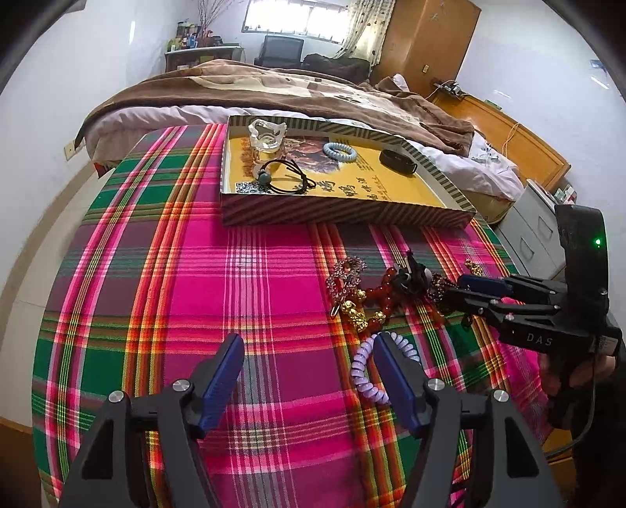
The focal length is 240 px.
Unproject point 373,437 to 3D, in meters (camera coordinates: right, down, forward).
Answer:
(0.039, 0.102, 0.120)

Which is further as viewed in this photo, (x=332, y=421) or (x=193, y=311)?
(x=193, y=311)

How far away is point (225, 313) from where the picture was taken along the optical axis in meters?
0.15

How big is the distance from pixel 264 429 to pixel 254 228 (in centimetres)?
15.9

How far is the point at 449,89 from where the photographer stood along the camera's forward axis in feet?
4.34

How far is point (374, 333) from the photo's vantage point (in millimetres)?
168

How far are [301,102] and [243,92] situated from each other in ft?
0.71

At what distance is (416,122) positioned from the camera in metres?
1.09

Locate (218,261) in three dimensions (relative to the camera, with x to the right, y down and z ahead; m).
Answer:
(-0.071, -0.009, 0.177)

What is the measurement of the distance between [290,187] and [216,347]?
0.598 feet

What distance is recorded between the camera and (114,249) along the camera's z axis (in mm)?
158

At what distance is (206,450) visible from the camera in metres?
0.10

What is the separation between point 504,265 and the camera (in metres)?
0.27

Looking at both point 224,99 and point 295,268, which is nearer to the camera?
point 295,268

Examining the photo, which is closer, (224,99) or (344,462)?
(344,462)

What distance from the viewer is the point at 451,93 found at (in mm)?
1331

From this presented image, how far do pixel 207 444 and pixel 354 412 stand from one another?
9.0 cm
